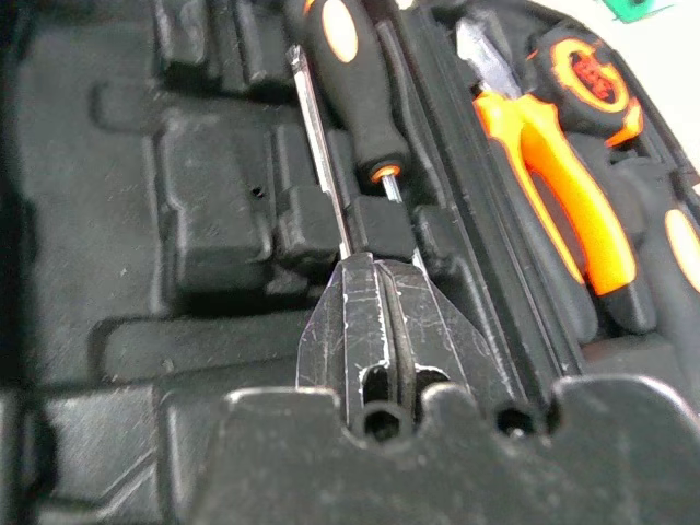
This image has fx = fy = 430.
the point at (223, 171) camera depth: 11.4 cm
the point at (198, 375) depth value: 9.4 cm
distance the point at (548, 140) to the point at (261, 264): 11.7 cm
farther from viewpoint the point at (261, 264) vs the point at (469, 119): The point at (469, 119)
